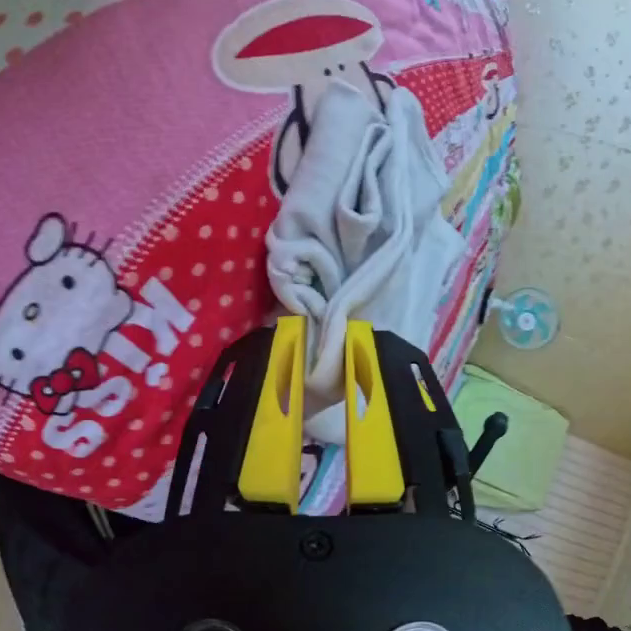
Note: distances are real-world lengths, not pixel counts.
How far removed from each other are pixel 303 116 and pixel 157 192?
0.12 metres

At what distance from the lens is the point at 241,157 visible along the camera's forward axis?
0.16 meters

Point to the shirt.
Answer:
[360,186]

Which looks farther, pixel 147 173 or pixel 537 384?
pixel 537 384

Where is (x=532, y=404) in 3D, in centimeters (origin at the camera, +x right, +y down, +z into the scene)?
(201.7, 81.3, 206.7)

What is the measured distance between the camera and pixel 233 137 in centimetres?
15.5

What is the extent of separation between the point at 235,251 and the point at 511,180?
4.632 ft

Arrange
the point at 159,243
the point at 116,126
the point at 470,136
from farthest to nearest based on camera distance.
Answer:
the point at 470,136, the point at 159,243, the point at 116,126

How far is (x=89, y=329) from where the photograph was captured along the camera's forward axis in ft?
0.41

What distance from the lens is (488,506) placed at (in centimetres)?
188.2

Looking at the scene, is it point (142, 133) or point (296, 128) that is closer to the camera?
point (142, 133)

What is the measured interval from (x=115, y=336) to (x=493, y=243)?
54.53 inches

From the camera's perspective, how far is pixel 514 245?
1.42 meters

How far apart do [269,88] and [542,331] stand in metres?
1.78

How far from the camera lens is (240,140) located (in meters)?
0.16

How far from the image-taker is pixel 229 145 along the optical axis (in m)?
0.15

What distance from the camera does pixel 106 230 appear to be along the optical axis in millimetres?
119

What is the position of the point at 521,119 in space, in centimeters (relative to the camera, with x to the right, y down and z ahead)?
(96.9, -95.9, 93.6)
